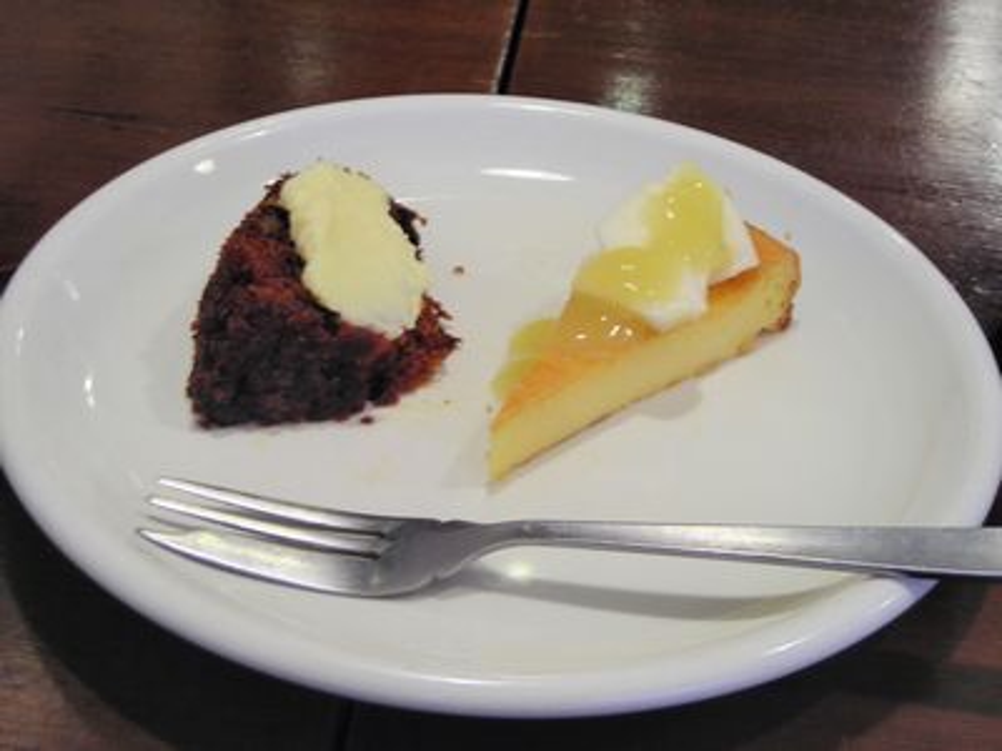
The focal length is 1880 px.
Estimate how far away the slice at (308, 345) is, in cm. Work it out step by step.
Edge pixels: (192, 340), (458, 340)
True size ≈ 6.3 cm
Size in pixels = 458 - 192 = 266 px
Distance = focal length × true size / size in pixels = 1880 × 6.3 / 266 = 44.5 cm
